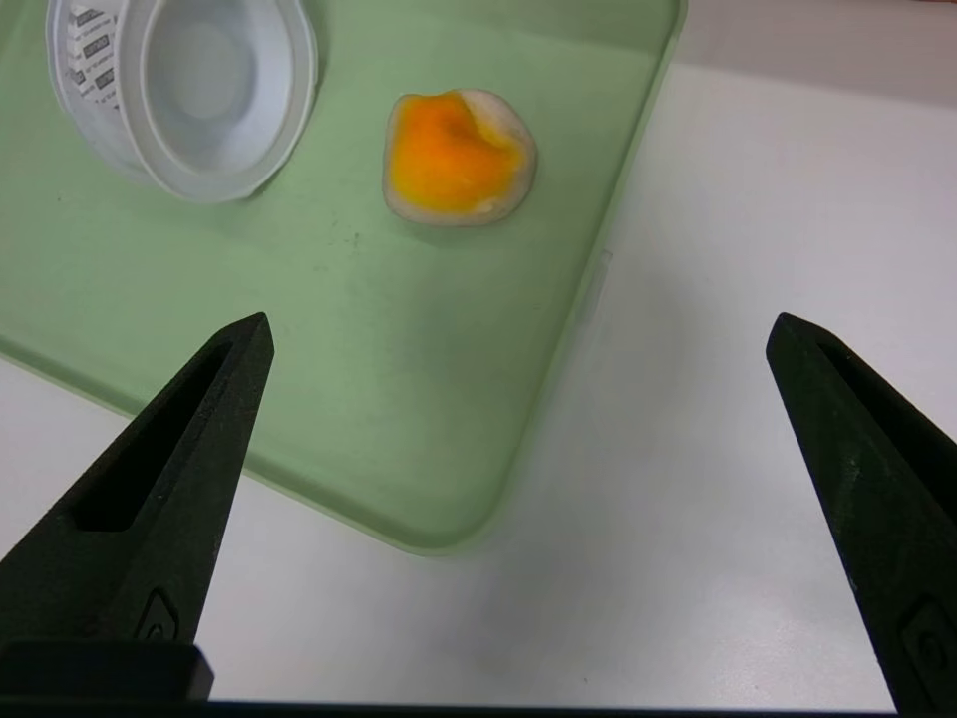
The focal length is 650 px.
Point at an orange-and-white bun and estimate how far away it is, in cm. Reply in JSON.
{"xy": [459, 138], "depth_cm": 24.4}
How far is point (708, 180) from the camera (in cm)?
25.7
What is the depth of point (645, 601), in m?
0.237
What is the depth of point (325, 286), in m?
0.294
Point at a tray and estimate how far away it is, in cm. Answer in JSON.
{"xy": [82, 272], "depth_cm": 33.7}
